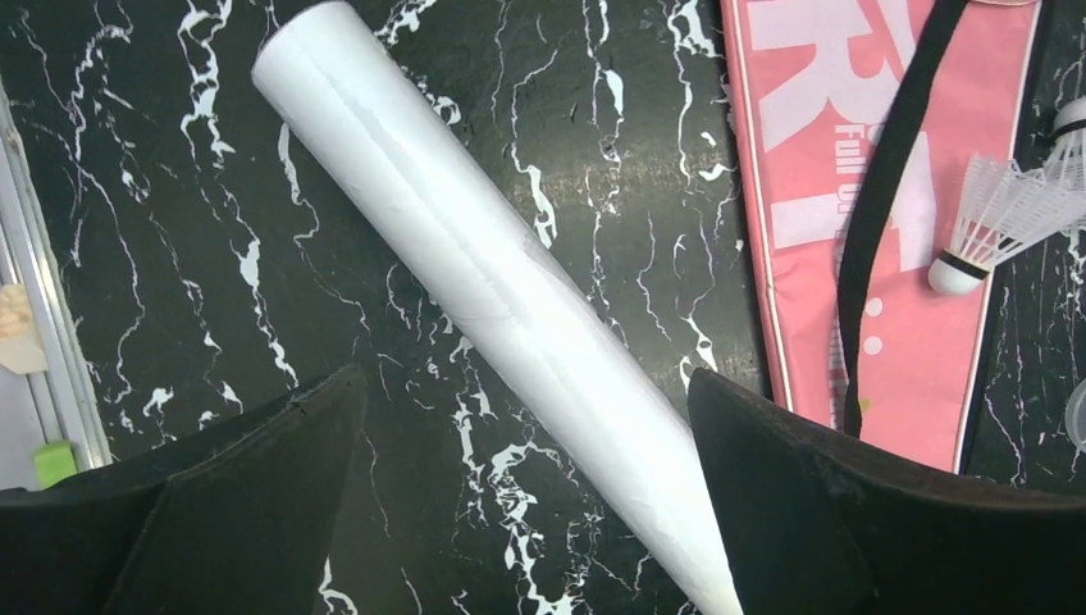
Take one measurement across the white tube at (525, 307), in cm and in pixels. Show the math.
Real size ~ 6.0 cm
Edges: (477, 347), (565, 275)
Size in pixels = sqrt((565 - 477)**2 + (347 - 275)**2) = 114 px
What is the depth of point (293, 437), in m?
0.11
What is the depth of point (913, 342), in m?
0.35
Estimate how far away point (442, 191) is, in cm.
27.1
